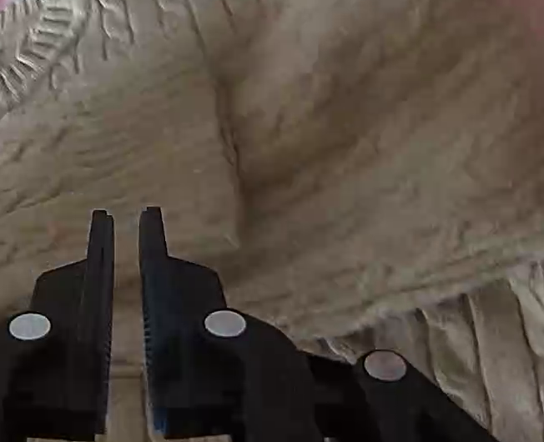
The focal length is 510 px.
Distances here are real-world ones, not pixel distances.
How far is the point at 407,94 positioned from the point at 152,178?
87mm

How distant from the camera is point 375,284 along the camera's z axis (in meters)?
0.143

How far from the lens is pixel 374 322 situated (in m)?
0.140

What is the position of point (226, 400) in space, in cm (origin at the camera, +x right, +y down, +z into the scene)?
(-0.6, 2.9, 7.8)

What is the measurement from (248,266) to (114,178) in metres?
0.061

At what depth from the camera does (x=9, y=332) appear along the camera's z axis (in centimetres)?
7.7

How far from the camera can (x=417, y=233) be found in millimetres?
141

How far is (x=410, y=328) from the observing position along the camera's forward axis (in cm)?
13.7

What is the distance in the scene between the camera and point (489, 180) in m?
0.129

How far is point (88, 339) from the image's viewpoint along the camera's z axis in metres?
0.082

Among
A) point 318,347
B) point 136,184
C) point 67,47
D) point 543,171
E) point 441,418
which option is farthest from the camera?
point 67,47

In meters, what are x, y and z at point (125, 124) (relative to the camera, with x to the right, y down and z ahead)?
(-0.055, -0.036, 0.185)

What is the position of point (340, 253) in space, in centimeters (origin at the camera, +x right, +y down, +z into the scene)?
(2.0, 1.0, 14.8)

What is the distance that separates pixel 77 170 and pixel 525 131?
15.3 centimetres

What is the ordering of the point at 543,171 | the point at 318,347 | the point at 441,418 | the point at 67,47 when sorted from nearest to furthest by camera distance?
the point at 441,418
the point at 543,171
the point at 318,347
the point at 67,47

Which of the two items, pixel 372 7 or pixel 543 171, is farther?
pixel 372 7

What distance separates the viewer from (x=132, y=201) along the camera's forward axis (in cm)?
16.9

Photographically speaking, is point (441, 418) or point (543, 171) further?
point (543, 171)

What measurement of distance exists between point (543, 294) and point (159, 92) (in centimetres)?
14.9

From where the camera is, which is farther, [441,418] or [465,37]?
[465,37]

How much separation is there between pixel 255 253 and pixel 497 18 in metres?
0.102

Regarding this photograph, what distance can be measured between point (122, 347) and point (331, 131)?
0.299 feet

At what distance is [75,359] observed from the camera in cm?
7.8
